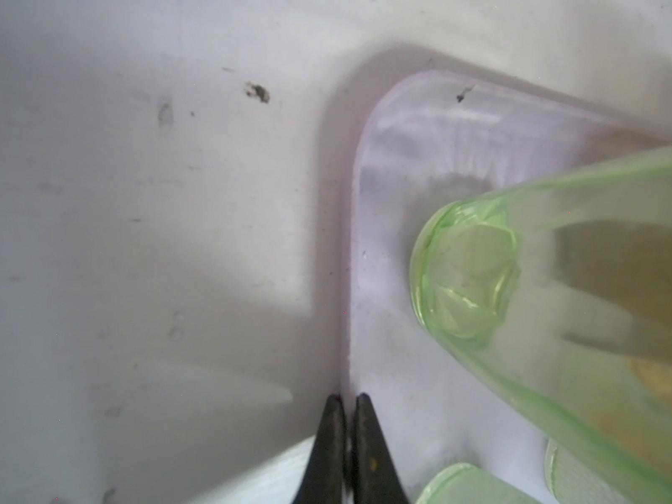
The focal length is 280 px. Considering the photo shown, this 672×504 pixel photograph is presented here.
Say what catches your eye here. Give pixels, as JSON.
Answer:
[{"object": "green tumblers", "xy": [468, 274]}]

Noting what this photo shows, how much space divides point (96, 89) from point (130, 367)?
62 mm

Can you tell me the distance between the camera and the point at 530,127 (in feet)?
0.382

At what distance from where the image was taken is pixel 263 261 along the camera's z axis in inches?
3.28

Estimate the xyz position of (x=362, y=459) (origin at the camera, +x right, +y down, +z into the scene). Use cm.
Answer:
(0.6, 4.6, 6.8)

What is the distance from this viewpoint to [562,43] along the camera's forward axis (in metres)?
0.122

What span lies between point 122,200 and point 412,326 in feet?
0.314

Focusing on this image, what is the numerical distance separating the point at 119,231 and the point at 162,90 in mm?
33

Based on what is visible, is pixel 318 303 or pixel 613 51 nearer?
pixel 318 303

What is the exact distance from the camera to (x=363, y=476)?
64mm

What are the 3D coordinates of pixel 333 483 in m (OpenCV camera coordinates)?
(0.000, 0.046, 0.062)

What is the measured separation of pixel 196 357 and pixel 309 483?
0.137 ft

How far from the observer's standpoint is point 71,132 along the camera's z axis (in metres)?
0.064

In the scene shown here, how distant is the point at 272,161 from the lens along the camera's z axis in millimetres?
80

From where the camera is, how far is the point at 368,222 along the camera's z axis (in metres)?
0.092

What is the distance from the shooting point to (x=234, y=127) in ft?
0.248

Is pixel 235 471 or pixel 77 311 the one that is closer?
pixel 77 311

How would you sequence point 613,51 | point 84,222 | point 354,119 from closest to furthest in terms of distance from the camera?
point 84,222
point 354,119
point 613,51
